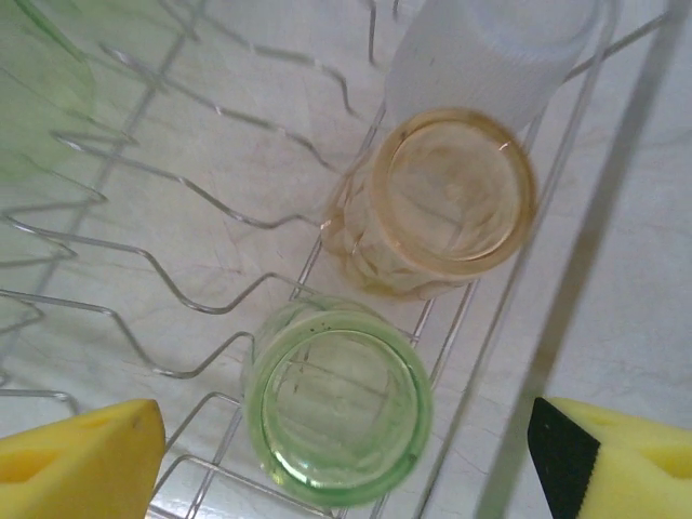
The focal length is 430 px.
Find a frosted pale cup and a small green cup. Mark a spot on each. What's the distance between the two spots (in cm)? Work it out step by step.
Frosted pale cup: at (487, 49), depth ≈ 14.2 cm
Small green cup: at (337, 400), depth ≈ 22.4 cm
Offset across the image ≈ 15.4 cm
Depth offset = 22.4 - 14.2 = 8.2 cm
Straight-line distance = √(offset across the image² + depth offset²) = √(15.4² + 8.2²) = 17.4 cm
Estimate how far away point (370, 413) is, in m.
0.225
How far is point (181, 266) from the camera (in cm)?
22.6
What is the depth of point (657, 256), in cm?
25.0
